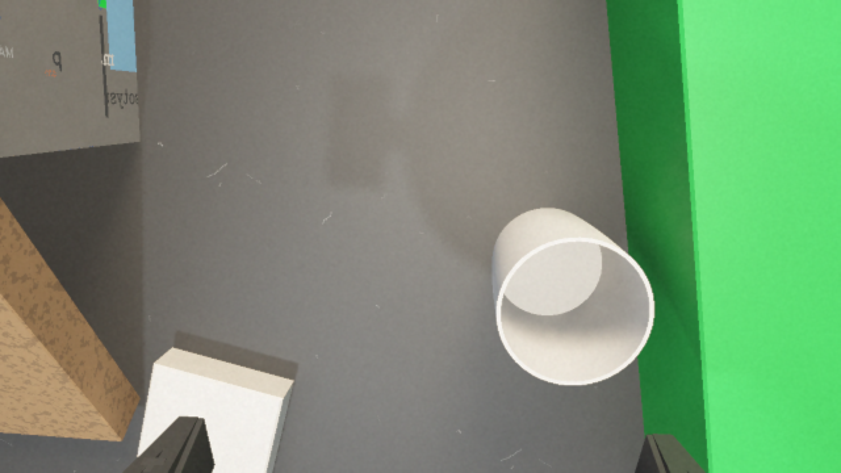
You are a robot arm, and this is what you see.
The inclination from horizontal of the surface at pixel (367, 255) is 0°.
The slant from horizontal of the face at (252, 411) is 0°.
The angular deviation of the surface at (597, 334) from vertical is 1°.
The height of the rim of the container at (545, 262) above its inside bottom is 2.0 in.
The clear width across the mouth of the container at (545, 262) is 1.5 in.
